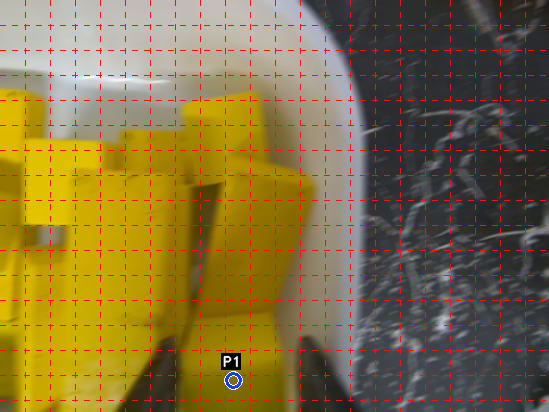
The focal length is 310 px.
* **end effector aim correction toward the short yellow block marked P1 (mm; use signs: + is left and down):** [2, 0]
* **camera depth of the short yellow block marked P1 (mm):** 89
